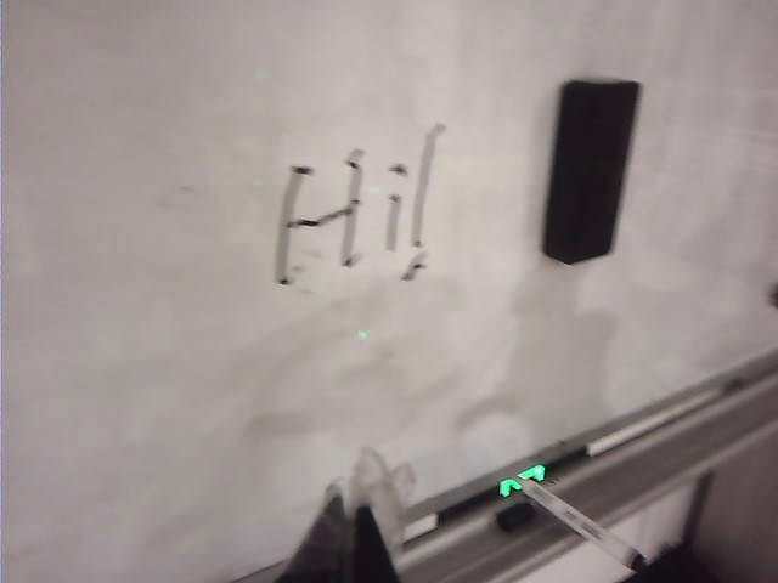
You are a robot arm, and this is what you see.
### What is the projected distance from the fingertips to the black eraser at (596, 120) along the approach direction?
12.2 inches.

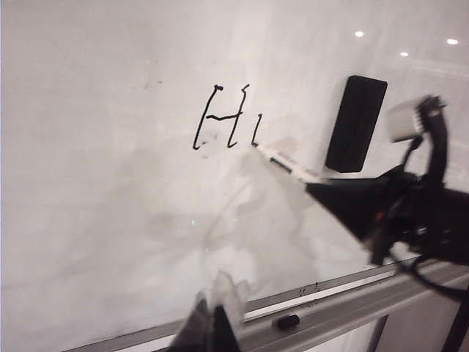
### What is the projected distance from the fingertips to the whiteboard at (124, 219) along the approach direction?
7.6 inches.

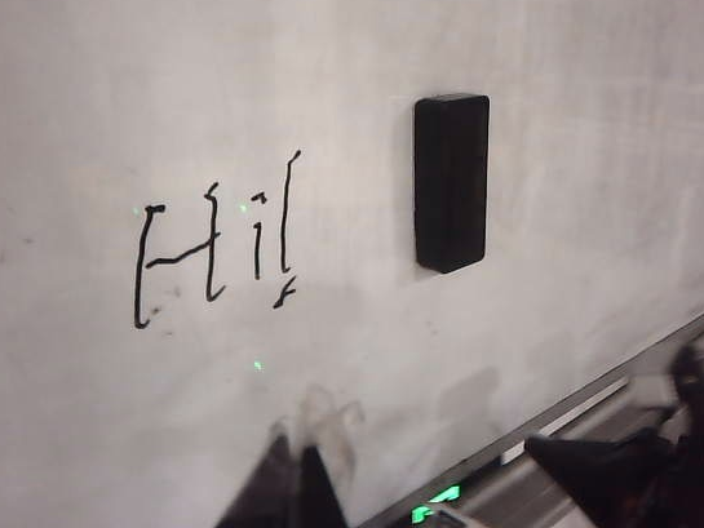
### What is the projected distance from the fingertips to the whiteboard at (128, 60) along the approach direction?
8.6 inches.

